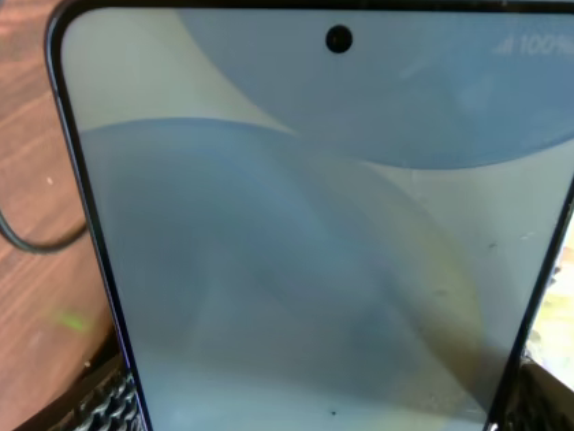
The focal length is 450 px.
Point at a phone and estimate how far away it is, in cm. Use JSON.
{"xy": [332, 140], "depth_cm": 6.4}
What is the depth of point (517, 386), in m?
0.082
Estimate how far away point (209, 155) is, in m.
0.065
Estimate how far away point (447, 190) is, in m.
0.067
